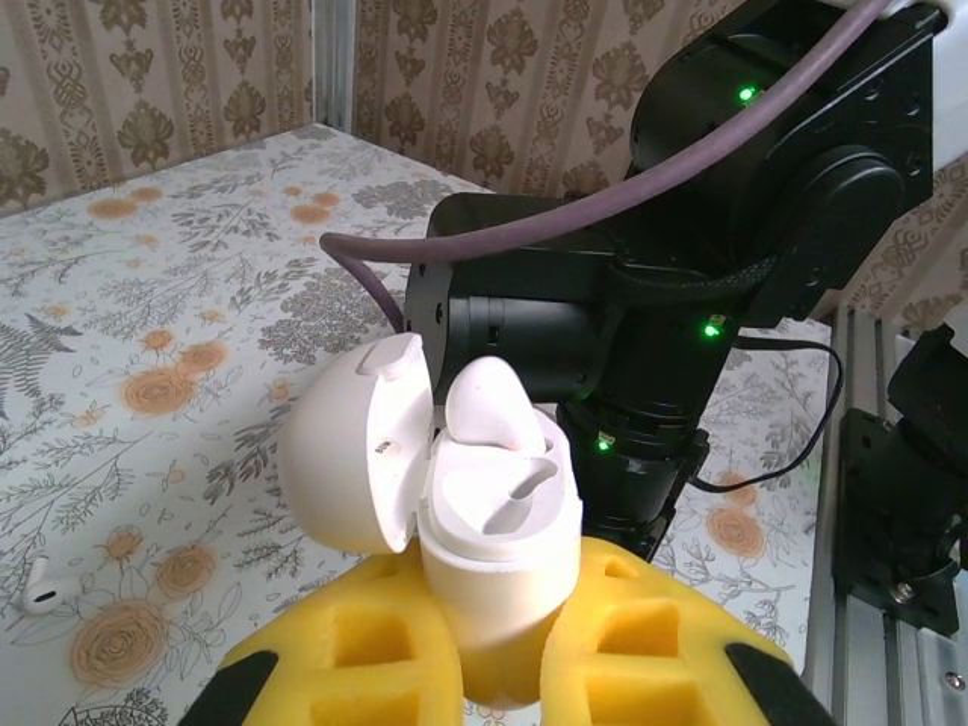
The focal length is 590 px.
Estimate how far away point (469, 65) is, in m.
0.745
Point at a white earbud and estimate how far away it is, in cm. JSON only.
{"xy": [41, 593], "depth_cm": 27.2}
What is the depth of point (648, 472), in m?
0.237
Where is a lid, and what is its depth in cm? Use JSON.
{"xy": [354, 439], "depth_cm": 6.4}
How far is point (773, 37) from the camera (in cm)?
18.3
